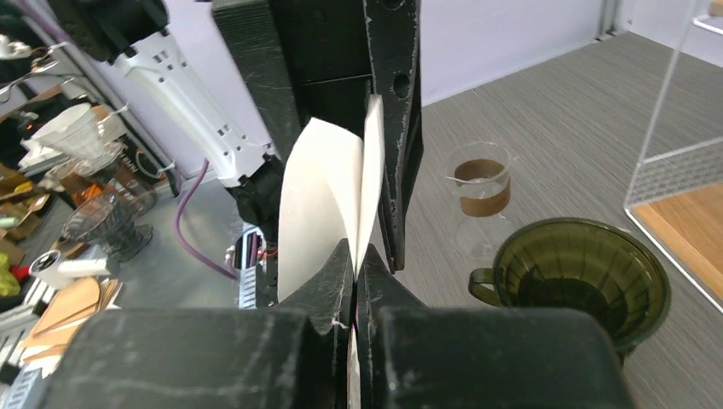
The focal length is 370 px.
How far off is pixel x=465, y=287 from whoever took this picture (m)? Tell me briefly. 0.46 m.
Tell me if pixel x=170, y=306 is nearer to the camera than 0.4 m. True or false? false
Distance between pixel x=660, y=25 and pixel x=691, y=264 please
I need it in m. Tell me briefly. Roughly 0.56 m.
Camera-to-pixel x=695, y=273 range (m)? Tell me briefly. 0.38 m.
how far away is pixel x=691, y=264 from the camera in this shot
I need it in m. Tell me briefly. 0.39 m.
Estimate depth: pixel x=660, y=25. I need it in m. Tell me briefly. Depth: 0.70 m.
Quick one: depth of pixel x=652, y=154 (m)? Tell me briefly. The depth is 0.51 m.
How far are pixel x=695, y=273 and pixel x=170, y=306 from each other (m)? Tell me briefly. I get 0.69 m.
